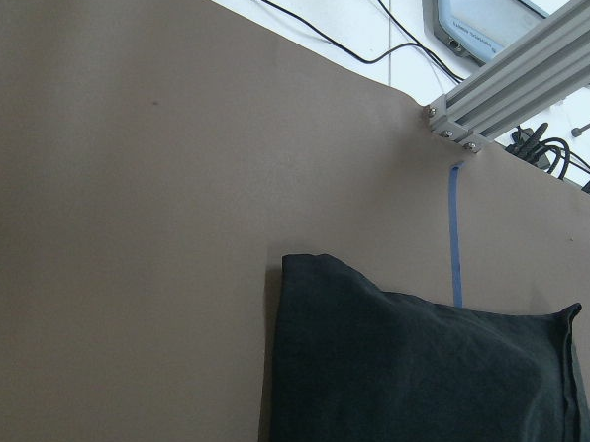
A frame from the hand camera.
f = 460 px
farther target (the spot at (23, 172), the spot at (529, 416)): The spot at (529, 416)
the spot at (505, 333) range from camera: 402mm
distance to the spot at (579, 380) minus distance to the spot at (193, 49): 81mm
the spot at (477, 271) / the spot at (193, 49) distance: 307mm
